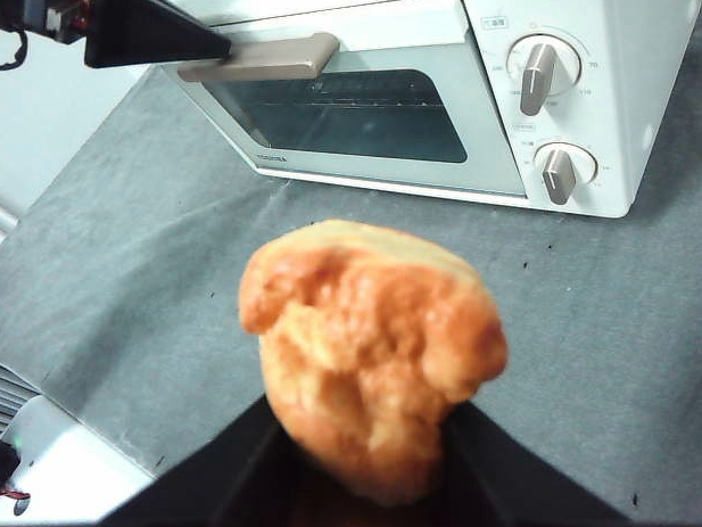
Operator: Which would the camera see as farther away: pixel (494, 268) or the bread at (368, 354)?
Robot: Pixel (494, 268)
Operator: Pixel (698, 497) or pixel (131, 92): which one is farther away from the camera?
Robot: Pixel (131, 92)
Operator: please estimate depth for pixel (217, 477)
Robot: About 77 millimeters
